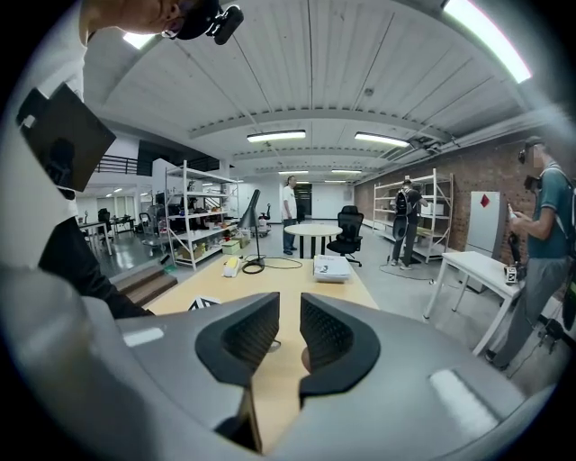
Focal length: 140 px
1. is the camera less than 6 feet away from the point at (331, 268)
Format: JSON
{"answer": true}
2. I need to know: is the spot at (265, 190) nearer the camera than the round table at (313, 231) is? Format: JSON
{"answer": false}
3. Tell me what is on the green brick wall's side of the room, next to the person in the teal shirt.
The brick wall is brown, with a pale cabinet by it.
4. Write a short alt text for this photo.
Gripper's view of a busy workshop
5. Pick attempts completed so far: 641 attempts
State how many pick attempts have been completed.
641 pick attempts have been completed so far.
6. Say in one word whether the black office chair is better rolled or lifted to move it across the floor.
Rolled
